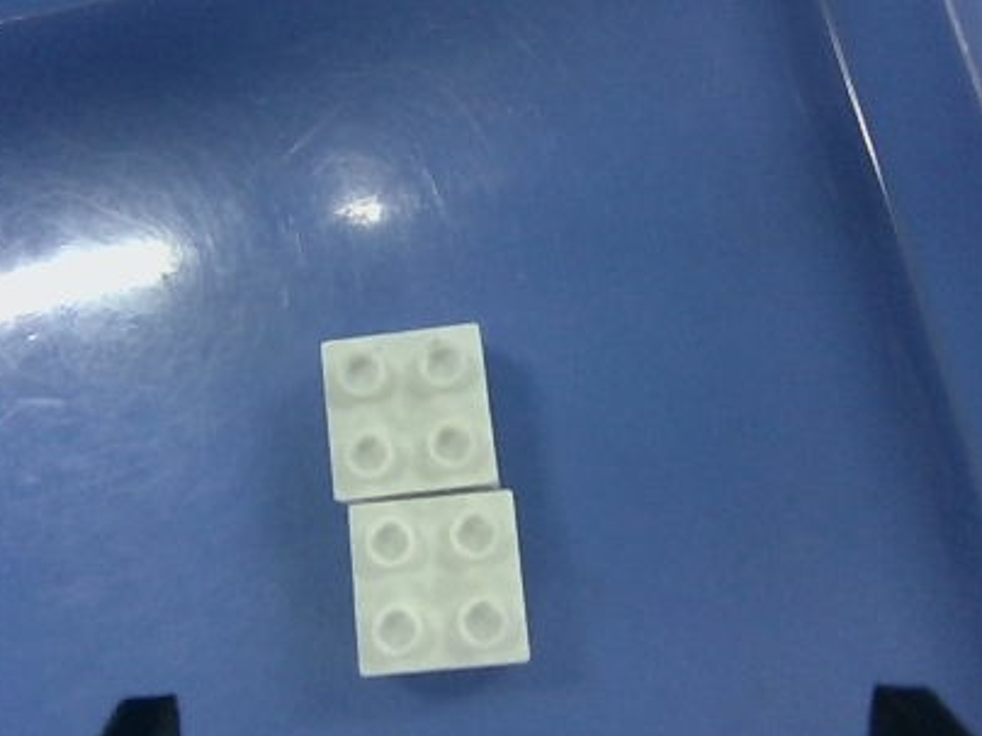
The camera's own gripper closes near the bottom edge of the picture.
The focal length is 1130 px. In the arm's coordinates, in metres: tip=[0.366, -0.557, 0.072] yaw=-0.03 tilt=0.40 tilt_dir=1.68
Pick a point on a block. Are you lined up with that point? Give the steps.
Block: pixel (433, 559)
Spot straight below the gripper: (518, 695)
Gap right in the picture ~ -0.015 m
Gap up in the picture ~ 0.026 m
Picture right, in the arm's axes = (cos(yaw), sin(yaw)) = (cos(-0.03), sin(-0.03)) = (1.000, -0.030)
Picture up, in the arm's axes = (-sin(yaw), cos(yaw)) = (0.030, 1.000)
Move = gap right * picture right + gap up * picture up = -0.015 * (1.000, -0.030) + 0.026 * (0.030, 1.000) = (-0.014, 0.026) m
New position = tip + move = (0.366, -0.557) + (-0.014, 0.026) = (0.352, -0.531) m
Length of the move = sqrt((-0.014)**2 + 0.026**2) = 0.030 m
Lined up (within 0.02 m)? 0.030 >= 0.02, so no
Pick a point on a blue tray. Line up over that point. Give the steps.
Blue tray: pixel (606, 44)
Spot straight below the gripper: (518, 695)
Gap right in the picture ~ 0.027 m
Gap up in the picture ~ 0.141 m
Picture right, in the arm's axes = (cos(yaw), sin(yaw)) = (cos(-0.03), sin(-0.03)) = (1.000, -0.030)
Picture up, in the arm's axes = (-sin(yaw), cos(yaw)) = (0.030, 1.000)
Move = gap right * picture right + gap up * picture up = 0.027 * (1.000, -0.030) + 0.141 * (0.030, 1.000) = (0.031, 0.140) m
New position = tip + move = (0.366, -0.557) + (0.031, 0.140) = (0.397, -0.417) m
Length of the move = sqrt(0.031**2 + 0.140**2) = 0.143 m
Lined up before moving (within 0.02 m)? 0.143 >= 0.02, so no
